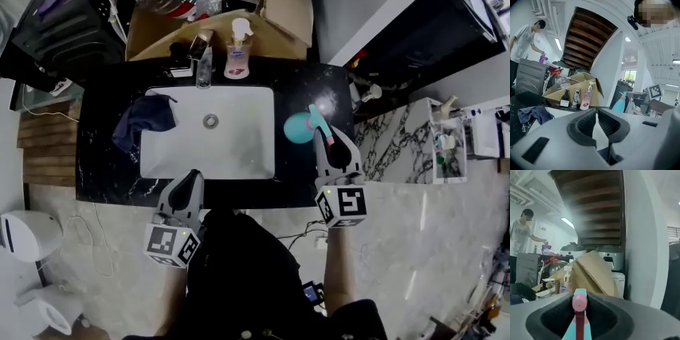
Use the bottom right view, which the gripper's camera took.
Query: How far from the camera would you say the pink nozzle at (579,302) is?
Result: Approximately 0.3 ft.
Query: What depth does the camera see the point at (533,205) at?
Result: The point at (533,205) sits about 5.7 ft away.
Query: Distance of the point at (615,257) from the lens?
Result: The depth is 4.4 ft.
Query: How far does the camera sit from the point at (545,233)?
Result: 7.9 ft, roughly.
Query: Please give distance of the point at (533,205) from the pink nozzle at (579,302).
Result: Somewhere around 9.4 ft.
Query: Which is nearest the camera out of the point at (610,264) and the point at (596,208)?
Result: The point at (610,264), I think.
